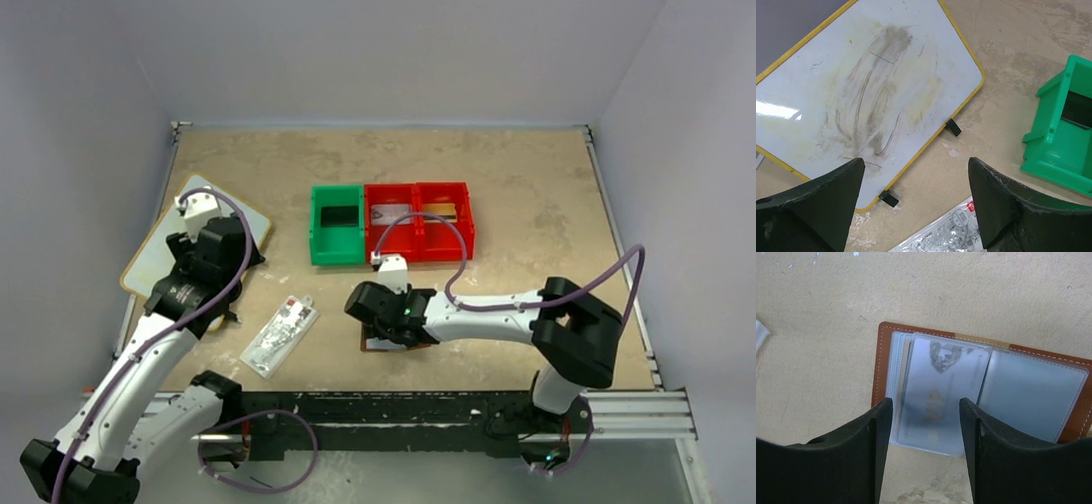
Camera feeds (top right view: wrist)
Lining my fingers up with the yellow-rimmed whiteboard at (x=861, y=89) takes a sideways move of 74 mm to the left.
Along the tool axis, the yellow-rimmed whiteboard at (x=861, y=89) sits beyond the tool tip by 132 mm.
